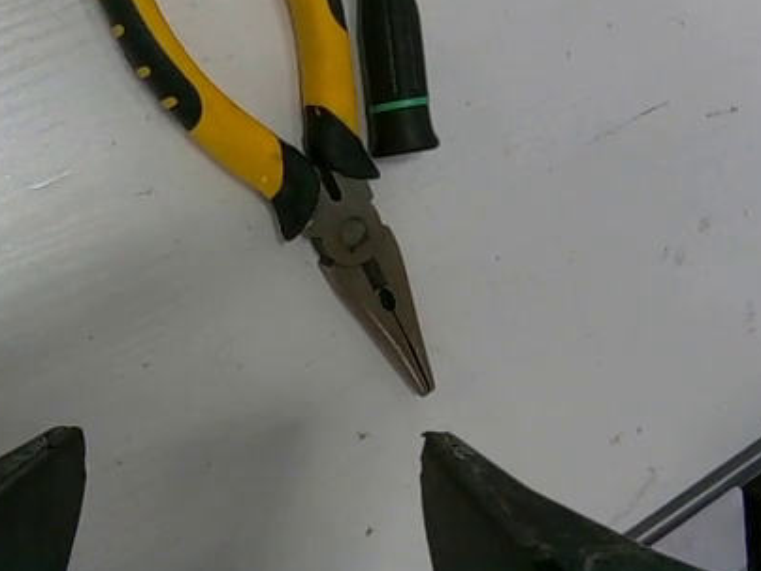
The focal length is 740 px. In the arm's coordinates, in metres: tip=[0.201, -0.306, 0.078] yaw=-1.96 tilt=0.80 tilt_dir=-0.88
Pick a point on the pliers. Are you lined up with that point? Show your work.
Pliers: pixel (313, 185)
Where the gripper would land if lowered straight down: (159, 381)
Error right in the image: about 0.039 m
Error up in the image: about 0.053 m
Image right, in the arm's axes = (cos(yaw), sin(yaw)) = (cos(-1.96), sin(-1.96)) = (-0.379, -0.925)
Image up, in the arm's axes = (-sin(yaw), cos(yaw)) = (0.925, -0.379)
Move = error right * image right + error up * image up = 0.039 * (-0.379, -0.925) + 0.053 * (0.925, -0.379) = (0.034, -0.056) m
Goal = tip + move = (0.201, -0.306) + (0.034, -0.056) = (0.235, -0.362) m
Length of the move = sqrt(0.034^2 + (-0.056)^2) = 0.066 m
Lined up (within 0.02 m)? 0.066 >= 0.02, so no
